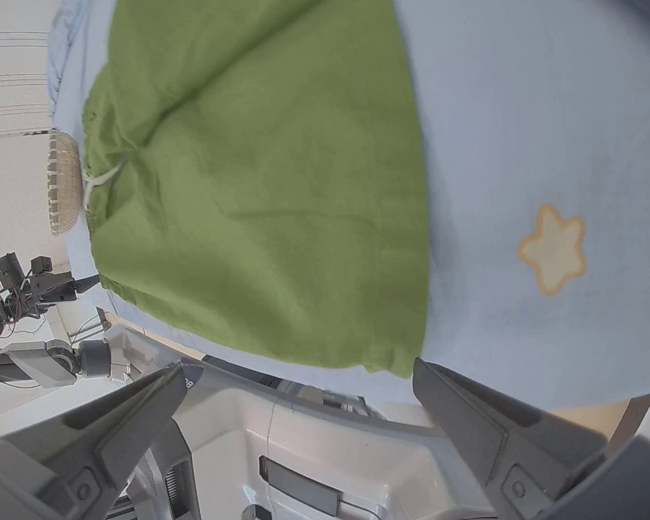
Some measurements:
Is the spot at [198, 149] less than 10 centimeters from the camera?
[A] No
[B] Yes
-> A
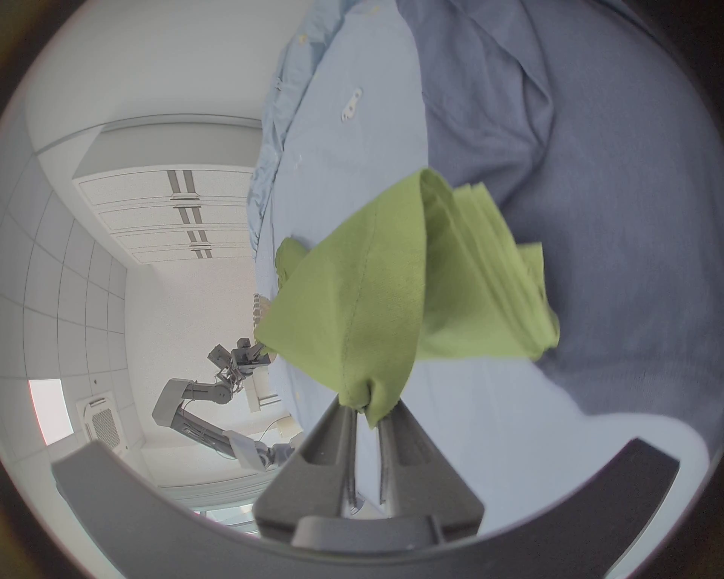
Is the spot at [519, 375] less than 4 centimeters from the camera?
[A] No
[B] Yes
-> A
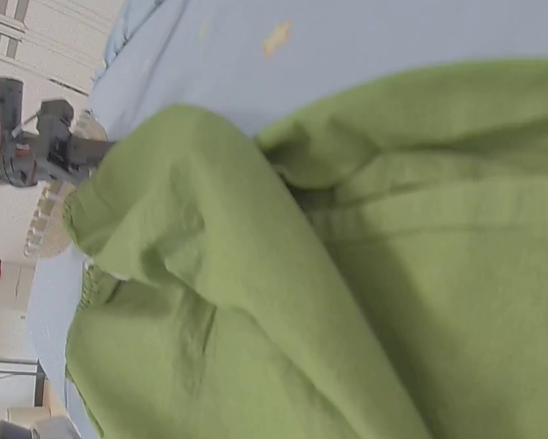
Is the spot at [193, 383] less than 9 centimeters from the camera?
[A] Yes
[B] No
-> B
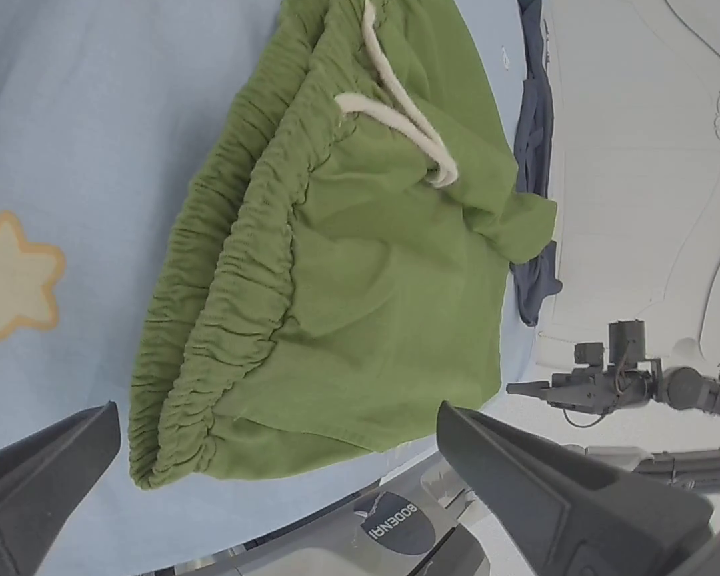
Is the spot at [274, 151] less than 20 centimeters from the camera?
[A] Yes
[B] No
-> A
